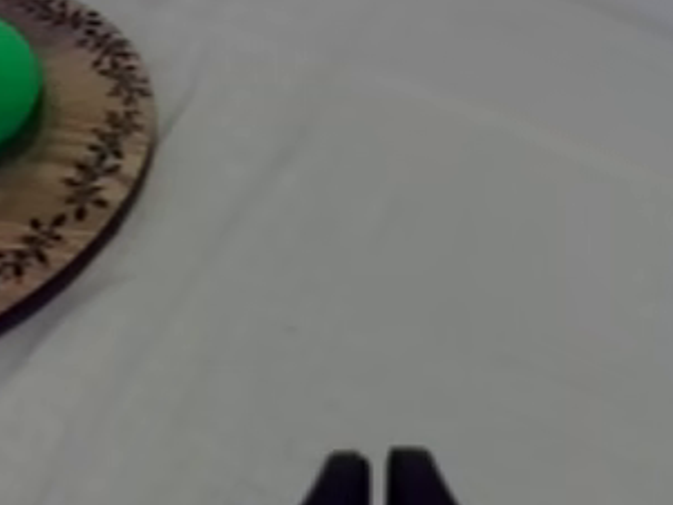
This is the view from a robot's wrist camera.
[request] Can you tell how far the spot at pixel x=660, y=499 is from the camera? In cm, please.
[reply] ~31.1 cm
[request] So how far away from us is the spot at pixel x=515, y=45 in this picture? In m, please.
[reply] ~0.535 m
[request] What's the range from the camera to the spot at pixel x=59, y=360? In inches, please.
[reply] ~12.7 in
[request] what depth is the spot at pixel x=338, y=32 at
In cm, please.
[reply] ~51.4 cm
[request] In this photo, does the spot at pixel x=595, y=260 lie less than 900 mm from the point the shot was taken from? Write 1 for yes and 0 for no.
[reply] 1
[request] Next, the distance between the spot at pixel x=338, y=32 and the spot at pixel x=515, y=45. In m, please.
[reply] ~0.114 m
